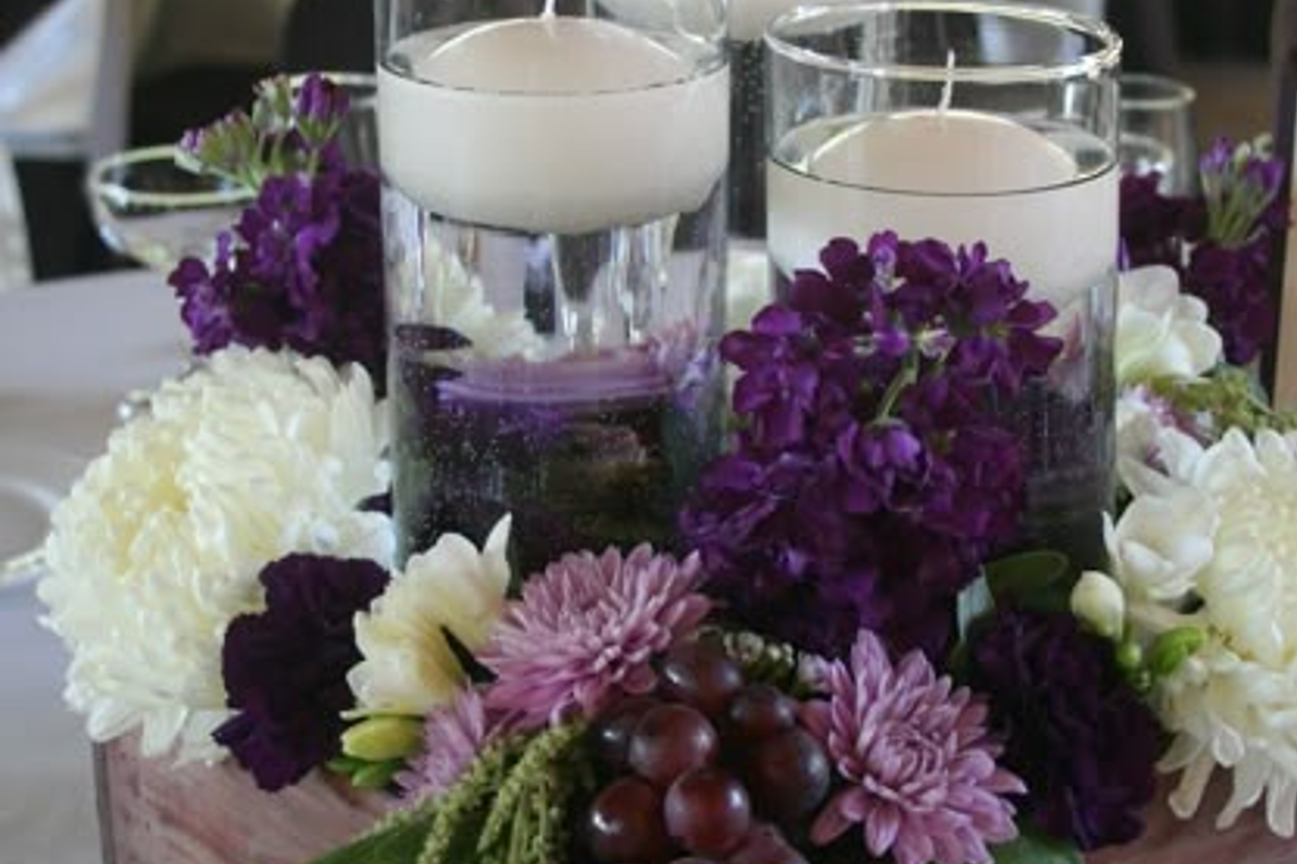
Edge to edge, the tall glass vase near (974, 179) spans 9.8 cm.
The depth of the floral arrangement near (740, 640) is 92.5 cm.
